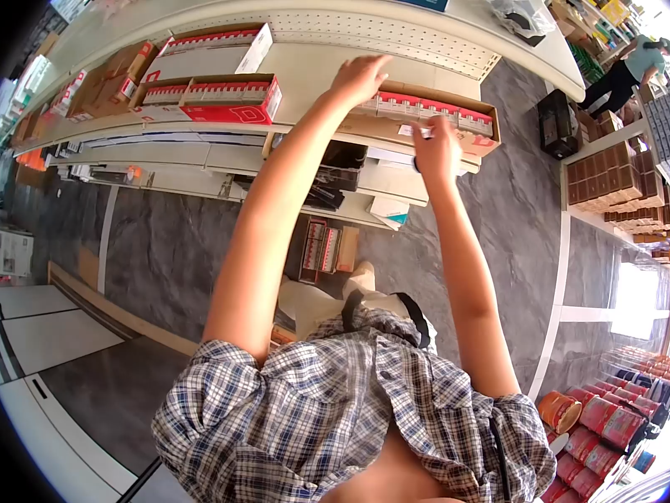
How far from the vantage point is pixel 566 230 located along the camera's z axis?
141.0cm

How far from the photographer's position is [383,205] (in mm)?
1274

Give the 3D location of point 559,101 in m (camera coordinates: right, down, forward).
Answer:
(1.772, -1.212, 1.183)

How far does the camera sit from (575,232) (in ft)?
4.664

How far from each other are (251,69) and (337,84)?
296 millimetres

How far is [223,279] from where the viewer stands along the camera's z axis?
251mm

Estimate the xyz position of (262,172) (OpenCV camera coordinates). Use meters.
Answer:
(-0.093, -0.099, 0.305)

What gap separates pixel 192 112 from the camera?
457 mm

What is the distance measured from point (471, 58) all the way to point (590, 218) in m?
2.023

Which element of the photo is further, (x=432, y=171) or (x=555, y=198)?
(x=555, y=198)

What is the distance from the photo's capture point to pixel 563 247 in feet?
4.724

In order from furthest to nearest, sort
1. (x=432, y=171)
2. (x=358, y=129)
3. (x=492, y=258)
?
(x=492, y=258), (x=358, y=129), (x=432, y=171)

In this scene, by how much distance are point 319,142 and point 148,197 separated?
179.7cm

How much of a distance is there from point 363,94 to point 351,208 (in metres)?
0.925

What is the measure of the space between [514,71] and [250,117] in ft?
9.350

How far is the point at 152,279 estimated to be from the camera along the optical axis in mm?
1451

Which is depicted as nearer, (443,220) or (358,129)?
(443,220)

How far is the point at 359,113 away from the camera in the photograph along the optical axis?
40.9 cm

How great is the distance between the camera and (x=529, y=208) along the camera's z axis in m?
1.454

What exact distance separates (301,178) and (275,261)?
116mm

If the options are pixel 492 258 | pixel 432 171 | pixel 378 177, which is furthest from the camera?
pixel 492 258

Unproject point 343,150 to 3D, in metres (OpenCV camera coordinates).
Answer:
(0.023, -0.326, 0.786)

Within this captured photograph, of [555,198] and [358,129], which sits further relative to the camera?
[555,198]
